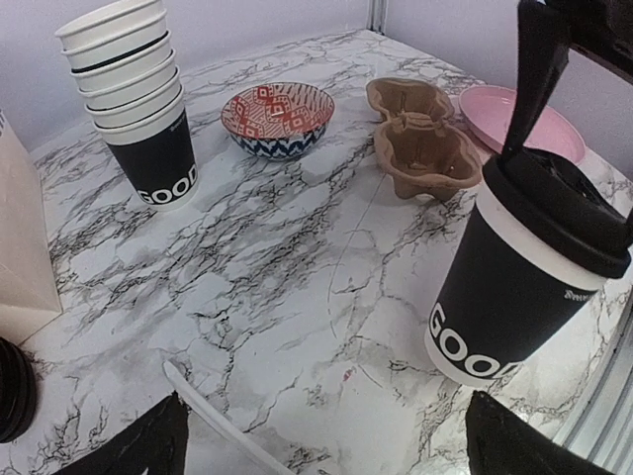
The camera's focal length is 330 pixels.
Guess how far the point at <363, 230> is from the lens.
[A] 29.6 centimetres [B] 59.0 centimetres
A
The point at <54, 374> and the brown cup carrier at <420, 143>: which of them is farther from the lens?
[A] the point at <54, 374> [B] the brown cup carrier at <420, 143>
B
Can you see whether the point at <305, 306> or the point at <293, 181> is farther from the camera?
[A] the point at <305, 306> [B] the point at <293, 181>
B
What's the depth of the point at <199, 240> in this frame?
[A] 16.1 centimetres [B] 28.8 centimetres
B
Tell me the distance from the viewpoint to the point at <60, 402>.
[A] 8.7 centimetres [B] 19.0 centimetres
B
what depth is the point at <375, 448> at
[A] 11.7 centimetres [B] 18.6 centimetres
B
